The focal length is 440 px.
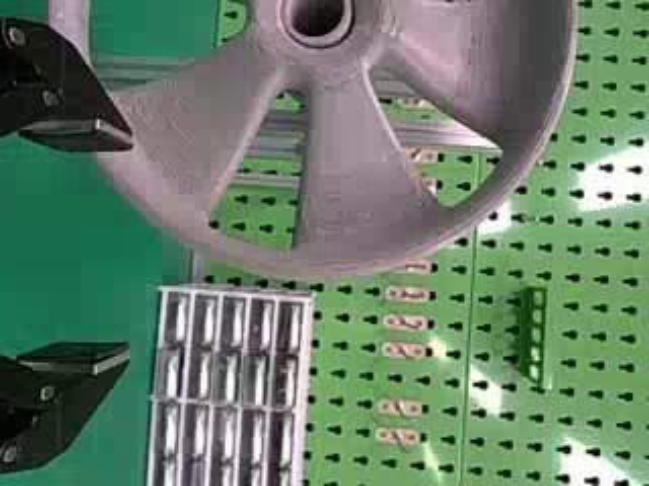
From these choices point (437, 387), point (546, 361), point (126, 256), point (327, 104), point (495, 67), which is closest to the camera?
point (327, 104)

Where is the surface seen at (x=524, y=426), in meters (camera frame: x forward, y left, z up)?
(0.750, -0.343, -0.316)

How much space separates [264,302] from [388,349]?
10.11 inches

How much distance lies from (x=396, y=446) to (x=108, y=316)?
524 mm

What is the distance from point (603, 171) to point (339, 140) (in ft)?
2.394

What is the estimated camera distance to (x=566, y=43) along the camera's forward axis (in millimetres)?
237

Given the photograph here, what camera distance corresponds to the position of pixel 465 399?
0.757 metres

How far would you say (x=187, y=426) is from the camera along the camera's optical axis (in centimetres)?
62.5

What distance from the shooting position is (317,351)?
0.770m

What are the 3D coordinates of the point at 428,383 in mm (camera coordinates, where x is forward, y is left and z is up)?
(761, -181, -245)

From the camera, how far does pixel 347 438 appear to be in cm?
75.9

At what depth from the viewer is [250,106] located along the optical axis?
0.799 feet

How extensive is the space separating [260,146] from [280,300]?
22.4 centimetres

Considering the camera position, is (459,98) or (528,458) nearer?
(459,98)

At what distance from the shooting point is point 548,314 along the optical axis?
69.9 centimetres

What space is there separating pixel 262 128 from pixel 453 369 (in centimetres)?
56.3

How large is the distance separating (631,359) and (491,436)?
0.275 m

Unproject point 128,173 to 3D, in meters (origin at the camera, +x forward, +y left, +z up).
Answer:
(0.235, 0.106, 0.038)

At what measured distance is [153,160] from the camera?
0.826 ft

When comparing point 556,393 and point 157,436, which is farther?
point 556,393

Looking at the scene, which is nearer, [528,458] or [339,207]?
[339,207]

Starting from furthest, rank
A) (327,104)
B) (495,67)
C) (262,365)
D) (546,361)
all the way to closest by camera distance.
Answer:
1. (546,361)
2. (262,365)
3. (495,67)
4. (327,104)

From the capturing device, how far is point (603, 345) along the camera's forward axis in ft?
2.473
